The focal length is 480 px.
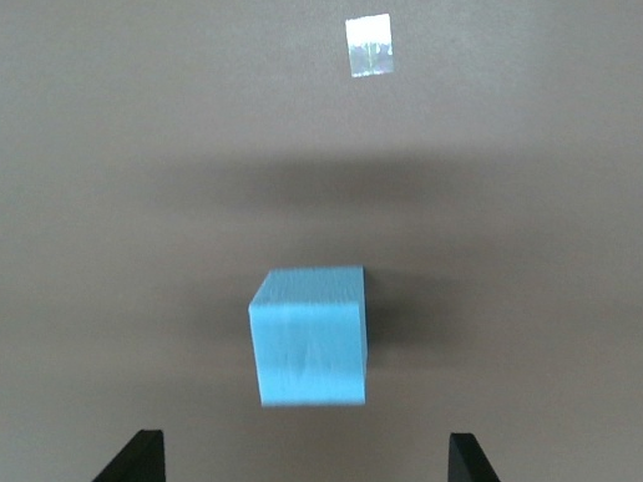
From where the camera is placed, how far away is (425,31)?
266mm

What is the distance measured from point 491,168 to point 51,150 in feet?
0.89

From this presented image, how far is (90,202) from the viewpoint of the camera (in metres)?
0.32

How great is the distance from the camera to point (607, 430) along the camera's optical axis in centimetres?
33.3

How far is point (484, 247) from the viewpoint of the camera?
0.30m

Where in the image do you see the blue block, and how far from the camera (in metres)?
(308,336), 0.262 metres

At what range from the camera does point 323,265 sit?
12.38 inches

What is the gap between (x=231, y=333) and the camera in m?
0.34

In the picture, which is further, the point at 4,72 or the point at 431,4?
the point at 4,72

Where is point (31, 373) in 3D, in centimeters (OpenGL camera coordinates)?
(-21.6, -9.9, -36.2)

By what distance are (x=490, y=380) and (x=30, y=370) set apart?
13.23 inches

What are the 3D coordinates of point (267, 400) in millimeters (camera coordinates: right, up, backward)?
(-31, -92, -276)

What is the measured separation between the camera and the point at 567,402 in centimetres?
32.9

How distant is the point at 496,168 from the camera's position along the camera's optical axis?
28.5 centimetres

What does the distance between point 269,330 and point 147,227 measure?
0.12 metres

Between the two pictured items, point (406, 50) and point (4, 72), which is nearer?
point (406, 50)

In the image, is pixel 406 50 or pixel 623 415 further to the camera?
pixel 623 415

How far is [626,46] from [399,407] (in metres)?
0.27
